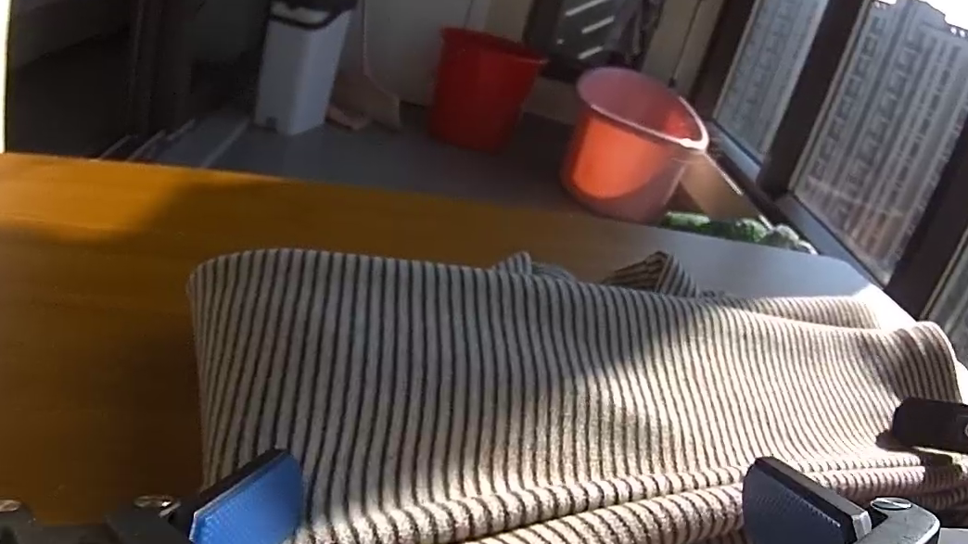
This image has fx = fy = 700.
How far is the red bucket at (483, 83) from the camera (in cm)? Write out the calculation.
Actual span ≈ 26.8 cm
Edge pixels: (437, 80), (524, 103)
Span in pixels = sqrt((524 - 437)^2 + (103 - 80)^2) = 90 px
Depth = focal length * actual span / span in pixels = 700 * 26.8 / 90 = 208.4 cm
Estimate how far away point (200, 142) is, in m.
1.50
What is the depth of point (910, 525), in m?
0.08
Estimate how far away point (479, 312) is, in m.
0.18
